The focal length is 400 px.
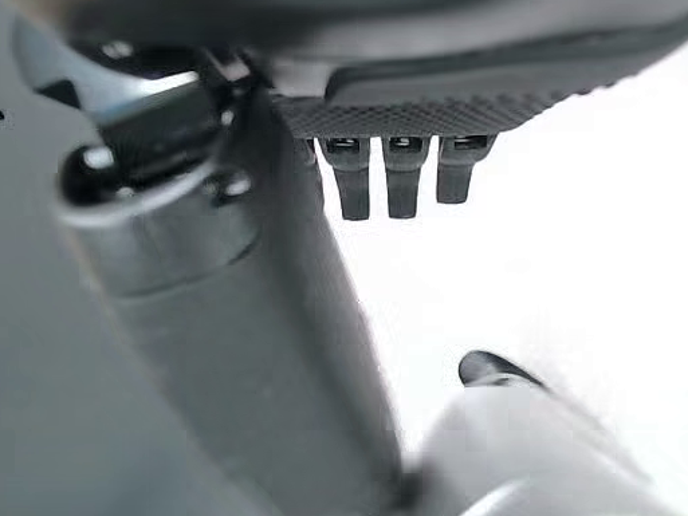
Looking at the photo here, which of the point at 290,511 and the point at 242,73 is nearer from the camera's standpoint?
the point at 242,73

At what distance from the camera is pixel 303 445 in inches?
3.18

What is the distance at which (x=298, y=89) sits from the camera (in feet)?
0.201

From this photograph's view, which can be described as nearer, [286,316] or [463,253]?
[286,316]

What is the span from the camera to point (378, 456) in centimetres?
9.7

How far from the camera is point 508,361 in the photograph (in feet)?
1.700

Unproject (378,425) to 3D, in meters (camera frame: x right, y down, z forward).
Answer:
(0.008, 0.038, 0.092)

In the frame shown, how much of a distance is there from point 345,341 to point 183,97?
48 millimetres

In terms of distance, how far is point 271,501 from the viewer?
0.090 metres

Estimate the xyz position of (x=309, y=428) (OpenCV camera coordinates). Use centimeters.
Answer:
(-0.7, 3.3, 7.8)

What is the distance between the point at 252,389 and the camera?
0.224 feet

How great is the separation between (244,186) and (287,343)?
0.027m

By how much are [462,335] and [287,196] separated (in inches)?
20.65

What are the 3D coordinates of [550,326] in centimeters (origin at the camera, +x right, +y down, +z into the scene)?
(26.6, 8.7, 51.3)

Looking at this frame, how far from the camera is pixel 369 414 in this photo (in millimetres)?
87

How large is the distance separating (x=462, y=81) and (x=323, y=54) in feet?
0.075

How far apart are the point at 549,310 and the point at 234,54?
0.550m

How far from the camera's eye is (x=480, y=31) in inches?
2.07

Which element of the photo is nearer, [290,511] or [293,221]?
[293,221]

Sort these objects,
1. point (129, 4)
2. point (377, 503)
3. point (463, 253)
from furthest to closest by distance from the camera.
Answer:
point (463, 253)
point (377, 503)
point (129, 4)

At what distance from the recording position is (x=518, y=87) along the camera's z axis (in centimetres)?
6.4

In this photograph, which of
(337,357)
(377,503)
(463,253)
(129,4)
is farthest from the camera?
(463,253)

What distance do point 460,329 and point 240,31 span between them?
1.769 ft
